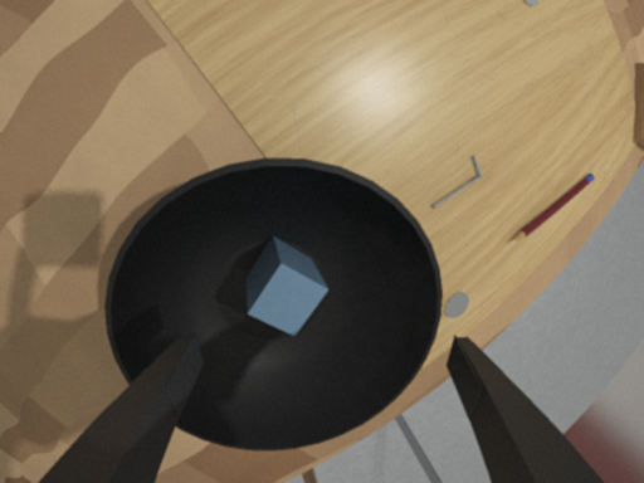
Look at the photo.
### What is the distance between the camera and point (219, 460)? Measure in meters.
Approximately 0.235 meters

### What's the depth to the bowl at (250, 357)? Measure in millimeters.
Approximately 195 millimeters

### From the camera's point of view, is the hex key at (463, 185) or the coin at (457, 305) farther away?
The coin

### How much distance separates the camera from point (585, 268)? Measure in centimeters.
Approximately 170.9 centimeters

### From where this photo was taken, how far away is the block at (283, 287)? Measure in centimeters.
Approximately 14.4 centimeters

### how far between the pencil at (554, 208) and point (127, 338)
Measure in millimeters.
Approximately 312 millimeters

